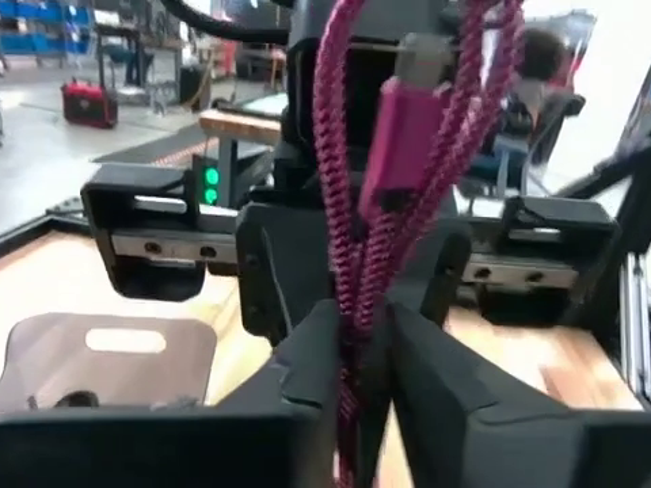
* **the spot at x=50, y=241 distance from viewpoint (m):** 0.574
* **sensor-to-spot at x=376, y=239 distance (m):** 0.098
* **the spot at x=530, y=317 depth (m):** 0.153
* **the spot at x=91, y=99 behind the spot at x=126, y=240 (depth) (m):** 4.038
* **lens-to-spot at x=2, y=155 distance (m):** 3.296
